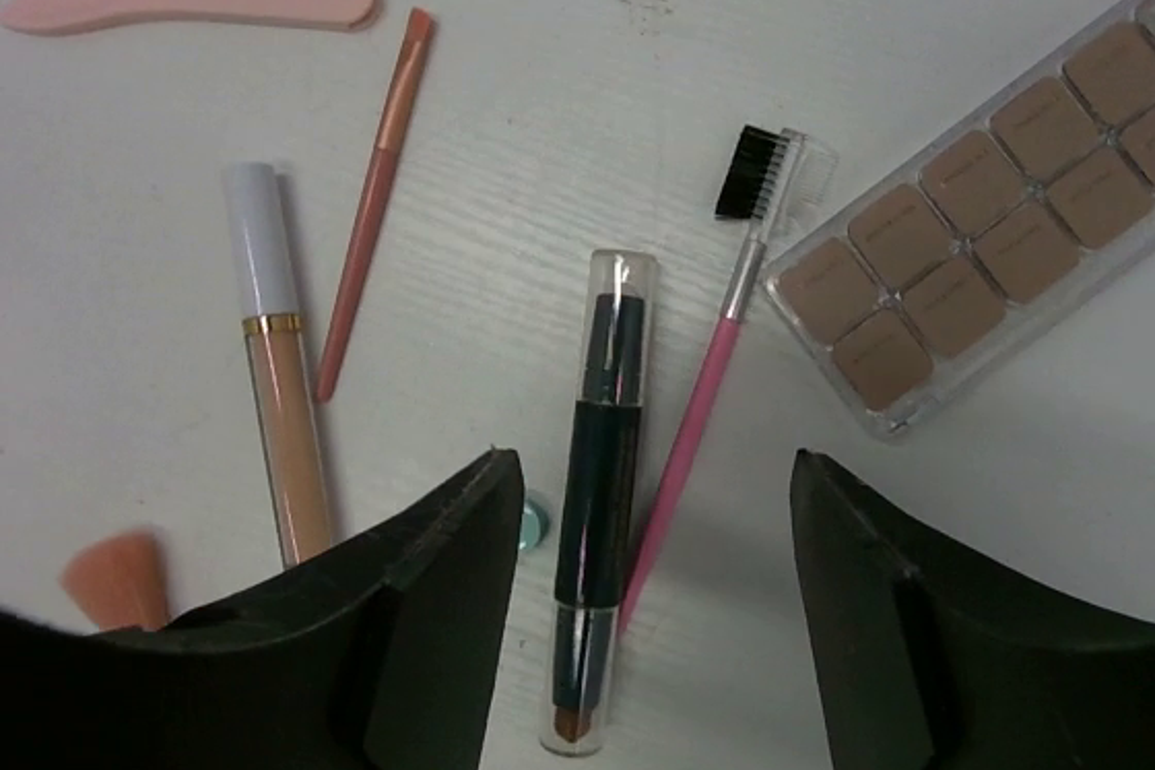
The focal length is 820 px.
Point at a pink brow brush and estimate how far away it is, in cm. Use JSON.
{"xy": [706, 405], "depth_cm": 20.3}
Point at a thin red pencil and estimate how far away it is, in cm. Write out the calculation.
Position in the image: (374, 205)
Endpoints: (319, 400), (425, 12)
Size in the image = √((425 − 319)² + (400 − 12)²) = 402 px
Real size ≈ 10.3 cm
Distance from the camera = focal length × real size / size in the image = 820 × 10.3 / 402 = 21.0 cm
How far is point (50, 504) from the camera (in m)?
0.216
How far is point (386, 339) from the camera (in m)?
0.209
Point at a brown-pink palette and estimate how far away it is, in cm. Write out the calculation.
Position in the image: (1042, 197)
Endpoints: (978, 108), (1106, 280)
Size in the image = √((1106 − 978)² + (280 − 108)²) = 214 px
Real size ≈ 5.1 cm
Distance from the camera = focal length × real size / size in the image = 820 × 5.1 / 214 = 19.5 cm
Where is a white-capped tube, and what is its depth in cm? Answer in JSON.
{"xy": [279, 382], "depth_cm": 20.2}
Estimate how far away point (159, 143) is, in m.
0.215
